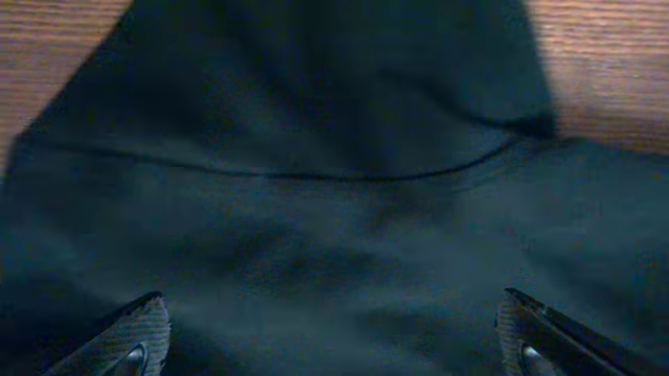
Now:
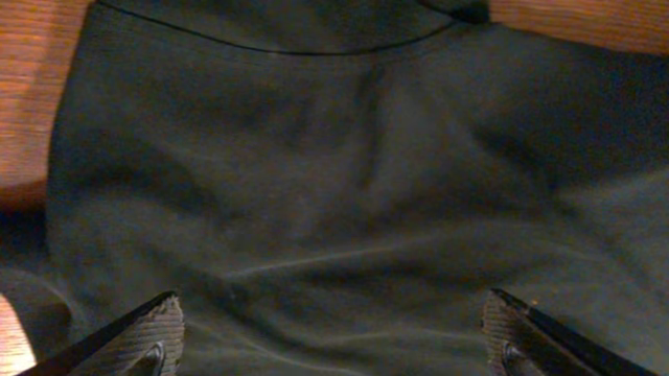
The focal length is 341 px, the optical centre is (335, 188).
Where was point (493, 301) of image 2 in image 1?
on the gripper
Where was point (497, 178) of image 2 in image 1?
hidden
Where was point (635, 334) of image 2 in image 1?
out of view
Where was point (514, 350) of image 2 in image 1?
on the gripper
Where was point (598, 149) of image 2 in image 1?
out of view
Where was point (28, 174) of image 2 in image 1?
out of view
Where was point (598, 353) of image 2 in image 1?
on the gripper
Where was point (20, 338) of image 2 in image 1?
out of view
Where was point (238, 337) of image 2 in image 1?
out of view
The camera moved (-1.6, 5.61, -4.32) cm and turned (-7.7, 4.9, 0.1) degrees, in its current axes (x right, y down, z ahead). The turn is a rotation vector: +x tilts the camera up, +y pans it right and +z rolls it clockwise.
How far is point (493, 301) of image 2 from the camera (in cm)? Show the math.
Match in image 1: it moves with the camera, so can't triangulate
Estimated depth ≈ 9.0 cm
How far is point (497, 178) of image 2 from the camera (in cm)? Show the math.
Match in image 1: hidden, so can't triangulate
Estimated depth ≈ 21.5 cm
